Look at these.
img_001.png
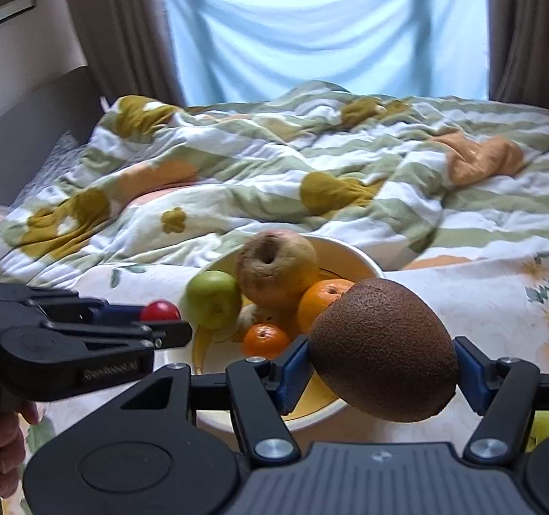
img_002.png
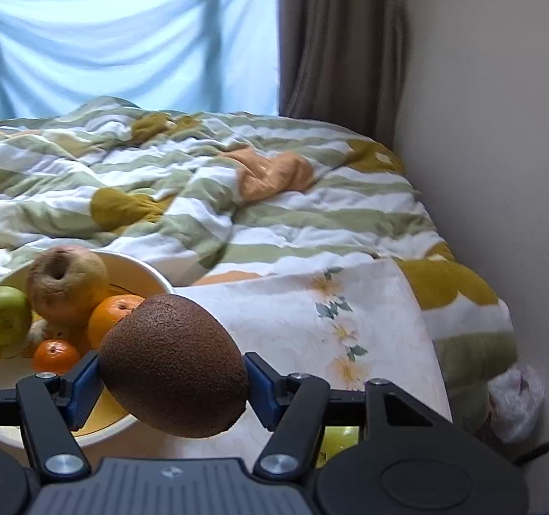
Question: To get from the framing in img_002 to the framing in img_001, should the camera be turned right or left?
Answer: Left

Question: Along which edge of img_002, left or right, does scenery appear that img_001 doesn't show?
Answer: Right

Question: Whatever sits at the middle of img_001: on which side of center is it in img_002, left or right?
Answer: Left

